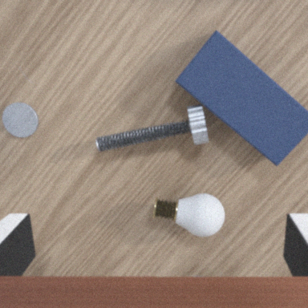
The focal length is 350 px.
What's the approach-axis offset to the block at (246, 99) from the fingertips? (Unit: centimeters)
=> roughly 4.4 cm
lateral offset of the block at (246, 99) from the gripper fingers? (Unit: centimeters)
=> right: 3.9 cm
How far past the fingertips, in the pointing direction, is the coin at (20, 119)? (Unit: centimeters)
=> roughly 5.8 cm
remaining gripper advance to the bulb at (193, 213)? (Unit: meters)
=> roughly 0.038 m
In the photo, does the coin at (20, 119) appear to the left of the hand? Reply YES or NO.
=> YES
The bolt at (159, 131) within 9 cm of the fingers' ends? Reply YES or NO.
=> YES
